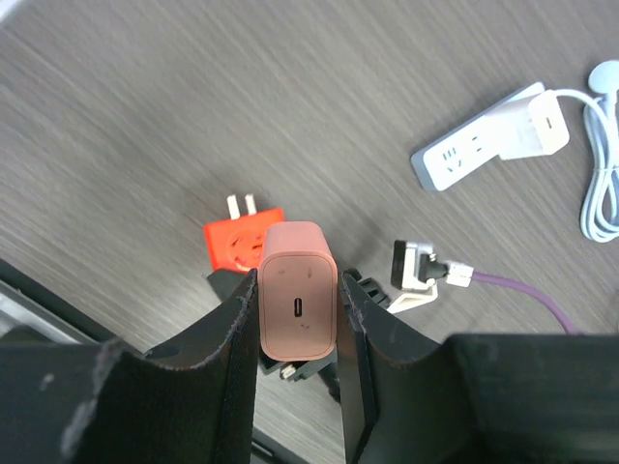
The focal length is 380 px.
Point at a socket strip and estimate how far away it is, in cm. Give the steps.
Location: (450, 159)
Edges: (472, 118), (495, 156)
Size in pixels = √((495 − 472)² + (156 − 118)²) = 44 px
True size ≈ 4.7 cm
Depth = focal length × true size / size in pixels = 380 × 4.7 / 44 = 40.6 cm
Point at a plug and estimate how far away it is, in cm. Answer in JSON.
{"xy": [235, 239], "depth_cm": 28.5}
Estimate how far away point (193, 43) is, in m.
0.32
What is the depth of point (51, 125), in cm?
29.4
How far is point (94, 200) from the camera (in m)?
0.31
